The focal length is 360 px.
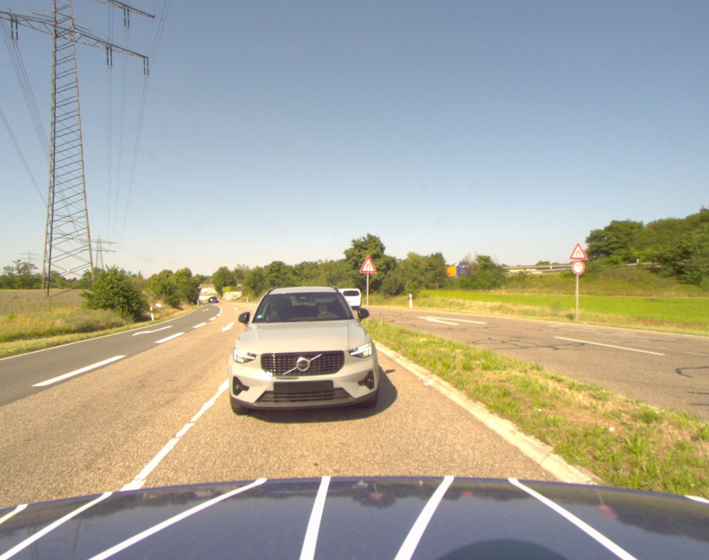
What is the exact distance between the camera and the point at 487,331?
13.7 m

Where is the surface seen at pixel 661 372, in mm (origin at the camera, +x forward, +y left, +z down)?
(7059, -5567, 1696)

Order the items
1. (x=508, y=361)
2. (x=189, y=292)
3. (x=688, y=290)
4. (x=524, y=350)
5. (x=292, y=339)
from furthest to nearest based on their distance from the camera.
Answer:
(x=189, y=292)
(x=688, y=290)
(x=524, y=350)
(x=508, y=361)
(x=292, y=339)

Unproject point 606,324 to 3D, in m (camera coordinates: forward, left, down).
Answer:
(16.48, -10.72, 1.93)

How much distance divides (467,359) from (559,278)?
59619 mm

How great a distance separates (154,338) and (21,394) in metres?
8.66

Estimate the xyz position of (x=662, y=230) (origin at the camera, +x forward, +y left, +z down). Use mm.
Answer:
(78394, -61000, -9783)

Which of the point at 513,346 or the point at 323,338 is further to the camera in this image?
the point at 513,346

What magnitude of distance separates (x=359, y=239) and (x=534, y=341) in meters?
38.2

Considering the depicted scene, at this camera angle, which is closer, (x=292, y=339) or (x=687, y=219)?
(x=292, y=339)

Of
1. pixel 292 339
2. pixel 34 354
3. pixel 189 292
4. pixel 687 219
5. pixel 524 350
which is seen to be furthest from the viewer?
pixel 687 219

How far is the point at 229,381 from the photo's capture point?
397cm

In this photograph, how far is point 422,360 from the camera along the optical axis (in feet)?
24.3

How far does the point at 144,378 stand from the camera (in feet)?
23.3

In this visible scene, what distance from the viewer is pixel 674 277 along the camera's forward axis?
47.7 m

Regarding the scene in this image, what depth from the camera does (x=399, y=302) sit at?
3797cm

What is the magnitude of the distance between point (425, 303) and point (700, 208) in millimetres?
77820

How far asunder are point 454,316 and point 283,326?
1630cm

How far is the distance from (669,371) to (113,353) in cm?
1366

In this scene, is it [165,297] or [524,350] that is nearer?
[524,350]

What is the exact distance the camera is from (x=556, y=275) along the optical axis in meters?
61.8

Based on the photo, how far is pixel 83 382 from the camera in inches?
272

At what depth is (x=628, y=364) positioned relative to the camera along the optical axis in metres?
7.83
